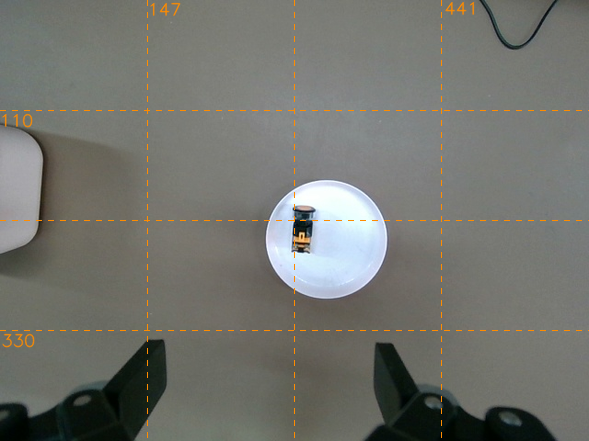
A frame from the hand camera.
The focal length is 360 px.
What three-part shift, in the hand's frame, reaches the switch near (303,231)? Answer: 24 mm to the right, 4 mm up, 366 mm forward
